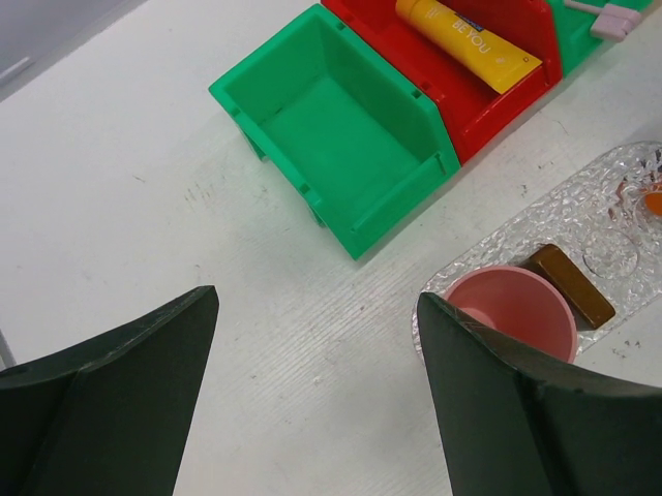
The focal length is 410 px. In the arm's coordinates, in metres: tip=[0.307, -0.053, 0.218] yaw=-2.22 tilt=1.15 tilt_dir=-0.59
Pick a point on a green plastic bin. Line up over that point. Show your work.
Green plastic bin: pixel (321, 105)
Where the gripper would land: (356, 333)
Offset right in the image ≈ -0.033 m
Offset up in the image ≈ 0.221 m
Image right, in the arm's axes = (cos(yaw), sin(yaw)) = (cos(-2.22), sin(-2.22)) = (-0.605, -0.797)
Image up, in the arm's axes = (-sin(yaw), cos(yaw)) = (0.797, -0.605)
Move = offset right × image right + offset up × image up = -0.033 × (-0.605, -0.797) + 0.221 × (0.797, -0.605) = (0.196, -0.107) m
Target = tip + move = (0.307, -0.053) + (0.196, -0.107) = (0.503, -0.160) m
Length of the move = √(0.196² + (-0.107)²) = 0.223 m
Lined up to begin with (within 0.02 m)? 0.223 ≥ 0.02, so no
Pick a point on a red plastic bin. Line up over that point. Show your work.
Red plastic bin: pixel (483, 114)
Where the gripper would land: (356, 333)
Offset right in the image ≈ 0.108 m
Offset up in the image ≈ 0.175 m
Image right, in the arm's axes = (cos(yaw), sin(yaw)) = (cos(-2.22), sin(-2.22)) = (-0.605, -0.797)
Image up, in the arm's axes = (-sin(yaw), cos(yaw)) = (0.797, -0.605)
Move = offset right × image right + offset up × image up = 0.108 × (-0.605, -0.797) + 0.175 × (0.797, -0.605) = (0.074, -0.192) m
Target = tip + move = (0.307, -0.053) + (0.074, -0.192) = (0.381, -0.245) m
Length of the move = √(0.074² + (-0.192)²) = 0.206 m
Lined up to begin with (within 0.02 m)? 0.206 ≥ 0.02, so no
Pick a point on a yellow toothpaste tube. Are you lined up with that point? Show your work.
Yellow toothpaste tube: pixel (502, 64)
Where the gripper would land: (356, 333)
Offset right in the image ≈ 0.127 m
Offset up in the image ≈ 0.221 m
Image right, in the arm's axes = (cos(yaw), sin(yaw)) = (cos(-2.22), sin(-2.22)) = (-0.605, -0.797)
Image up, in the arm's axes = (-sin(yaw), cos(yaw)) = (0.797, -0.605)
Move = offset right × image right + offset up × image up = 0.127 × (-0.605, -0.797) + 0.221 × (0.797, -0.605) = (0.099, -0.235) m
Target = tip + move = (0.307, -0.053) + (0.099, -0.235) = (0.406, -0.288) m
Length of the move = √(0.099² + (-0.235)²) = 0.255 m
Lined up (within 0.02 m)? 0.255 ≥ 0.02, so no
